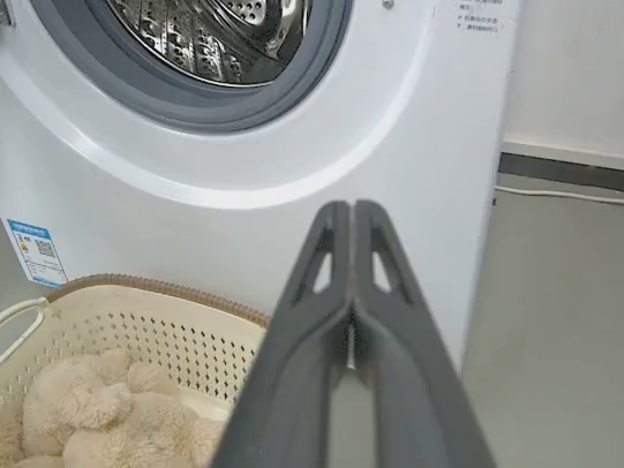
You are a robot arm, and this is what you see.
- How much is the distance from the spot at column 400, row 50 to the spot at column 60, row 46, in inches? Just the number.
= 13.9
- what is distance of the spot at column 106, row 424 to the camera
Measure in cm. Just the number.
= 54.2
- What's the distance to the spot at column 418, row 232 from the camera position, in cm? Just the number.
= 51.8
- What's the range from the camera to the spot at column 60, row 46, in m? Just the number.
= 0.568
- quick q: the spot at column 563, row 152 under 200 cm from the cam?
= Yes.
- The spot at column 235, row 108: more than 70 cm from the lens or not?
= No.
